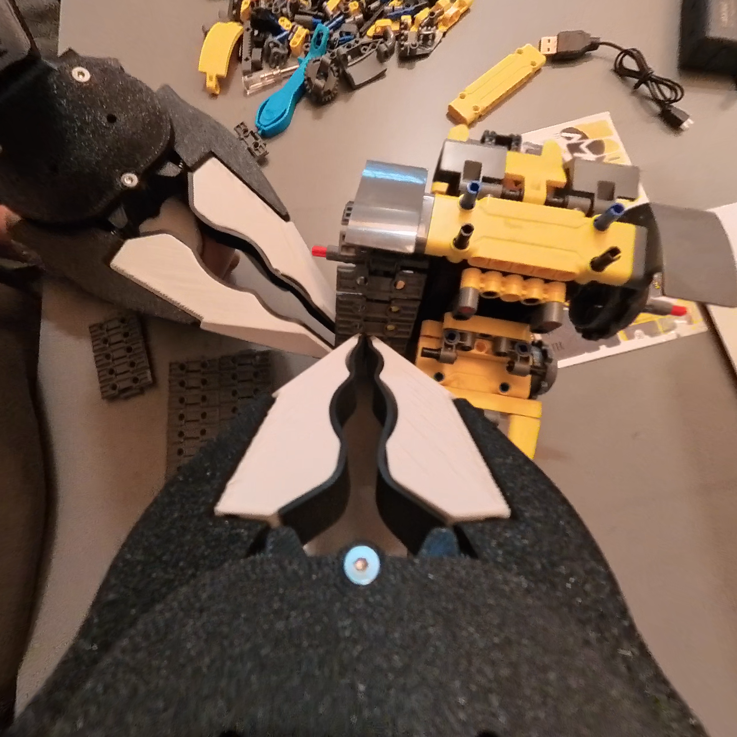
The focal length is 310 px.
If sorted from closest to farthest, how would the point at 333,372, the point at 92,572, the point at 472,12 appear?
the point at 333,372 → the point at 92,572 → the point at 472,12

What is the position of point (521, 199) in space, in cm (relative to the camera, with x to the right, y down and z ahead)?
(5.8, -6.4, 11.7)

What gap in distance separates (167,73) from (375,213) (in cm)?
32.8

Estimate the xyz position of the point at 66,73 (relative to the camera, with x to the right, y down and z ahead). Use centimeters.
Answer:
(-11.7, -11.5, 12.0)

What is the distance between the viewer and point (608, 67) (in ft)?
0.861

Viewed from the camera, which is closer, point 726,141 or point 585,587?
point 585,587

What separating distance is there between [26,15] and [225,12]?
1.781 metres

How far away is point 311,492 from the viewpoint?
6.7cm

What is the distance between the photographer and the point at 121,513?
217 mm

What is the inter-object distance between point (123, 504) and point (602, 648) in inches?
10.85

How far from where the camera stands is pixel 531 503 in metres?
0.066

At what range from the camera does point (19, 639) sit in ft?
0.660

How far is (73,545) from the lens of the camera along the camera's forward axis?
21.5cm

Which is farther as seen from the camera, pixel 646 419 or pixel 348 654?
pixel 646 419

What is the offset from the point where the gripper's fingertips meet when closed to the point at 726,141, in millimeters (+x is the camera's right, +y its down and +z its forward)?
(286, -166, 94)

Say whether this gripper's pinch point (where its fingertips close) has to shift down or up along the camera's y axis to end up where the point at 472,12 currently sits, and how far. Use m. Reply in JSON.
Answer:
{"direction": "up", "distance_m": 0.305}

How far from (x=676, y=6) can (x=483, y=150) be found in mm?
355

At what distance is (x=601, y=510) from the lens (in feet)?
0.677

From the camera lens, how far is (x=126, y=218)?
12.6cm

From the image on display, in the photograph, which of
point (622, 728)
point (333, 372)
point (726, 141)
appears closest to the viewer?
point (622, 728)

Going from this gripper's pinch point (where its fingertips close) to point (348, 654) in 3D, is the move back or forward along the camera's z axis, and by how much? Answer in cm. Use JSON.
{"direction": "back", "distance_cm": 11.0}

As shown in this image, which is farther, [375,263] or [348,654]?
[375,263]

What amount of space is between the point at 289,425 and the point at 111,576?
1.73 inches

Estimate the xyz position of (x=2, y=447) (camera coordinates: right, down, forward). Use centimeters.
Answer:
(-24.1, 5.2, 20.3)

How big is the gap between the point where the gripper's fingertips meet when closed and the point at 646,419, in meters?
0.209

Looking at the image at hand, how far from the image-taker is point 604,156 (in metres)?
0.249

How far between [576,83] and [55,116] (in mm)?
359
